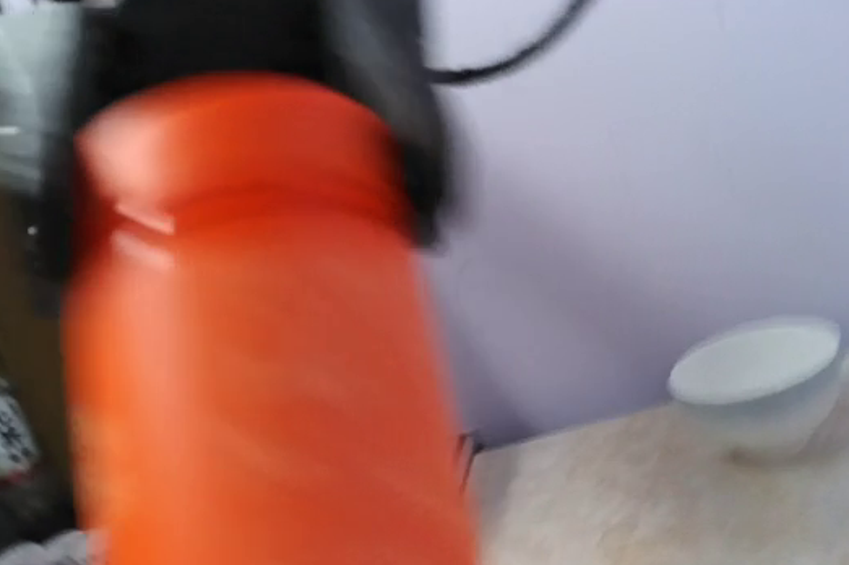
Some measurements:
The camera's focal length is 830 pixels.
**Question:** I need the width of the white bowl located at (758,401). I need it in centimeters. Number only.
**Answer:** 11.2

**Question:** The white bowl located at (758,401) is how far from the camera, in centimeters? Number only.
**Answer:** 48.8

